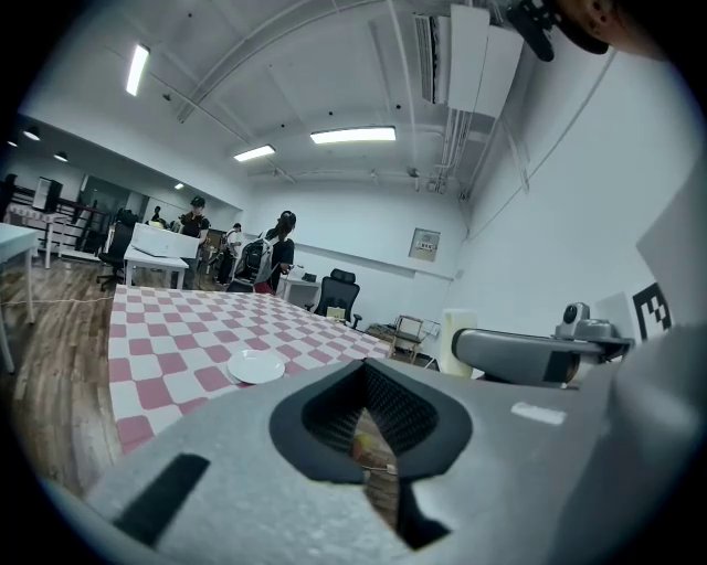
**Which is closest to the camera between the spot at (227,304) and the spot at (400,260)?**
the spot at (227,304)

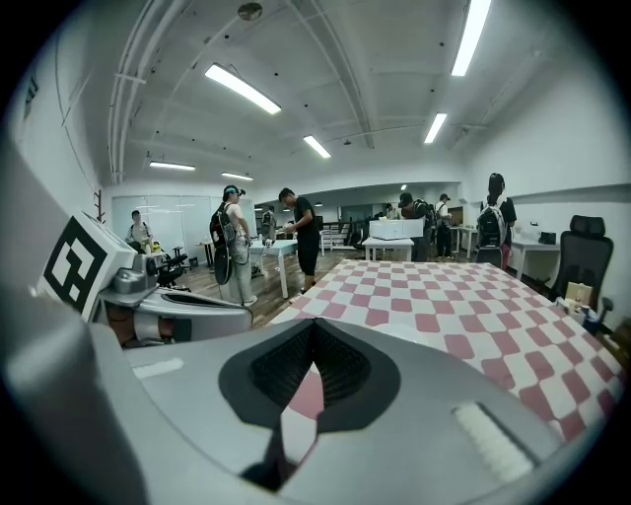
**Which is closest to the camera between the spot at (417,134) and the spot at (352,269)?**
the spot at (352,269)

